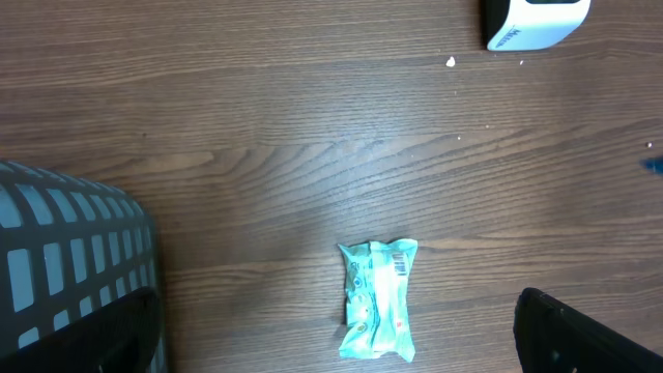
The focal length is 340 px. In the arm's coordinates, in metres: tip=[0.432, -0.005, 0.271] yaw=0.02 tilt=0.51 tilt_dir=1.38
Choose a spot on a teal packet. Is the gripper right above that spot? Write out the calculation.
Teal packet: pixel (378, 262)
Going straight down, the gripper lands at: (302, 227)
Error right in the image ≈ 0.079 m
Error up in the image ≈ -0.035 m
Image right, in the arm's axes = (cos(yaw), sin(yaw)) = (cos(0.02), sin(0.02)) = (1.000, 0.020)
Image up, in the arm's axes = (-sin(yaw), cos(yaw)) = (-0.020, 1.000)
Move = error right × image right + error up × image up = 0.079 × (1.000, 0.020) + (-0.035) × (-0.020, 1.000) = (0.080, -0.033) m
Goal = tip + move = (0.432, -0.005) + (0.080, -0.033) = (0.512, -0.038) m
Length of the move = √(0.080² + (-0.033)²) = 0.087 m
Lined up (within 0.02 m)? 0.087 ≥ 0.02, so no
